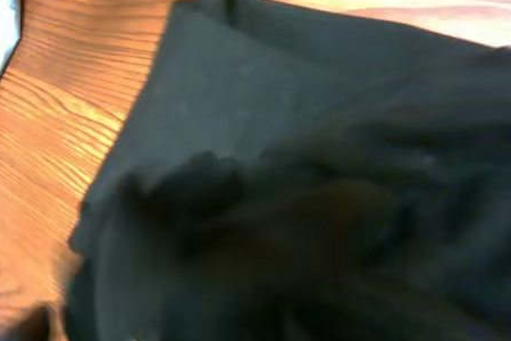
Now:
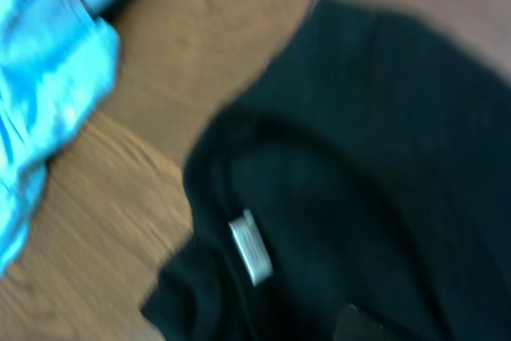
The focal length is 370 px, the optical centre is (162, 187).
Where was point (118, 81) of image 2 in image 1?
[22, 32]
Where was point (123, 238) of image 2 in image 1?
[48, 184]
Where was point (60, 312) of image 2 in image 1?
[4, 266]
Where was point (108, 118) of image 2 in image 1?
[18, 72]
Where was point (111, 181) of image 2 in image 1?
[31, 132]
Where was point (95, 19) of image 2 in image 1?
out of view
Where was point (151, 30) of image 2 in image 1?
out of view
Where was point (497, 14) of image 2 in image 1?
out of view
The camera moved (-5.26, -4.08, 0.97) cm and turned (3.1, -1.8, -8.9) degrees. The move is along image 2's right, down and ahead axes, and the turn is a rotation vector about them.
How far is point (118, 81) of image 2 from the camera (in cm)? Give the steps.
Match in image 1: (22, 32)
Lens distortion: small
Without the rotation = (22, 32) rotated by (-3.1, 1.8, 8.9) degrees = (61, 38)
Disparity in x = 61 - 118 = -57 px
Pixels from centre = 61 - 162 = -101 px
Depth = (focal length * move right - pixels from centre * move ahead) / disparity = (370 * (-5.26) - (-101) * 0.97) / (-57) = (-1946.2 - (-97.97)) / (-57) = -1848.23 / (-57) = 32.4 cm
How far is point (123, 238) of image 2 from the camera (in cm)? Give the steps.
Match in image 1: (48, 184)
Lens distortion: small
Without the rotation = (48, 184) rotated by (-3.1, 1.8, 8.9) degrees = (61, 187)
Disparity in x = 61 - 123 = -62 px
Pixels from centre = 61 - 162 = -101 px
Depth = (focal length * move right - pixels from centre * move ahead) / disparity = (370 * (-5.26) - (-101) * 0.97) / (-62) = (-1946.2 - (-97.97)) / (-62) = -1848.23 / (-62) = 29.8 cm
